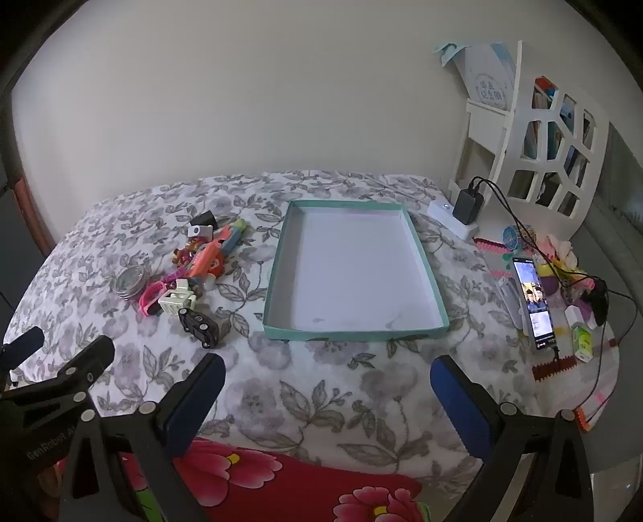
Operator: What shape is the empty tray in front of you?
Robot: The tray is rectangular, though it looks wider towards the near side from this angle.
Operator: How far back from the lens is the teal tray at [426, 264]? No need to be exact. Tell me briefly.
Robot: Roughly 36 cm.
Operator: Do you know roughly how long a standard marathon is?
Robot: About 42.2 kilometres
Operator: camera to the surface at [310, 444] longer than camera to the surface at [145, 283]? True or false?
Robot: false
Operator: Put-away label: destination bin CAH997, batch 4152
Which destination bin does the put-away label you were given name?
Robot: Bin CAH997
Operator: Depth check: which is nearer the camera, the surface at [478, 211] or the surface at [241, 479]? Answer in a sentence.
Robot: The surface at [241, 479] sits closer.
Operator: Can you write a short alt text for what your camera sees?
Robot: A robot's dark grippers reach towards a flower-patterned surface holding an empty tray, a cluster of small toys and a lit phone.
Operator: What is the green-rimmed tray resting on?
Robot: The tray is resting on a white cloth with a grey floral pattern.
